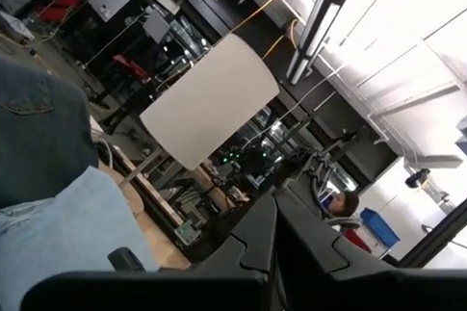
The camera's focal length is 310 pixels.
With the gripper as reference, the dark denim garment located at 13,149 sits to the left.
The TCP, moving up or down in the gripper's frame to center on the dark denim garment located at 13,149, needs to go 60 millimetres down.
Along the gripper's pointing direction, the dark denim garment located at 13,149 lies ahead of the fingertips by 252 millimetres.
